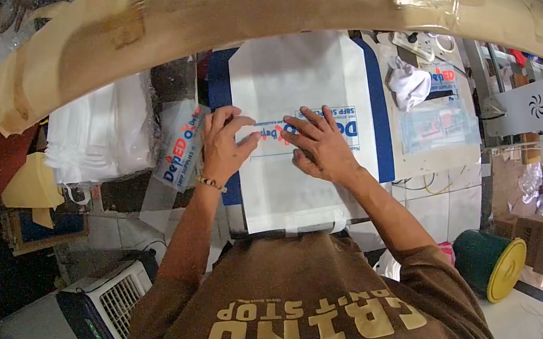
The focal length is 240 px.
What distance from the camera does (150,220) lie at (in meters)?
0.619

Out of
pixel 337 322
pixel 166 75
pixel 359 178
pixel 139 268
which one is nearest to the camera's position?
pixel 337 322

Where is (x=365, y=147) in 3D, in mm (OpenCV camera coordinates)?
(196, -46, 473)

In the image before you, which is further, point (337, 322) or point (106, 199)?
point (106, 199)

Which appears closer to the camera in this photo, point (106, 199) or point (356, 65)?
point (356, 65)

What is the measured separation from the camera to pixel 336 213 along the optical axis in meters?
0.490

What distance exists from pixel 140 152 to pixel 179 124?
0.131m

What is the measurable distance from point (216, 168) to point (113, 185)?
442 millimetres

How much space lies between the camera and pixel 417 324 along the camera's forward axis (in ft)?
0.629

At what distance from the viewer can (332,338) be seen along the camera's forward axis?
19.5 centimetres

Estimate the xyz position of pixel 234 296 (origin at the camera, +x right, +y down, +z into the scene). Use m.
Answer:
(-0.053, 0.176, 0.295)

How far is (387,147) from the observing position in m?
0.479

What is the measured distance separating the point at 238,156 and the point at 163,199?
0.321 meters

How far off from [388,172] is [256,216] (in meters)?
0.304

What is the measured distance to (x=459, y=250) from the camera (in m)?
1.258

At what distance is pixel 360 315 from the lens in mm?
223

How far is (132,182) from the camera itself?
0.618m

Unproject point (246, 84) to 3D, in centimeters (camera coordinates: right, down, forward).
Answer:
(-5.2, -17.5, 46.9)

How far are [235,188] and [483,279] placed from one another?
5.693ft

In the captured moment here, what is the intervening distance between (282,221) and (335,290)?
0.225 metres

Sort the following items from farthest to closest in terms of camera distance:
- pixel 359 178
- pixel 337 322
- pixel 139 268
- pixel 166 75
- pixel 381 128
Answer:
pixel 139 268, pixel 166 75, pixel 381 128, pixel 359 178, pixel 337 322

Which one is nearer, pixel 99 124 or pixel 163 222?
pixel 99 124

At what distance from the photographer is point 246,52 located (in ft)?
1.481
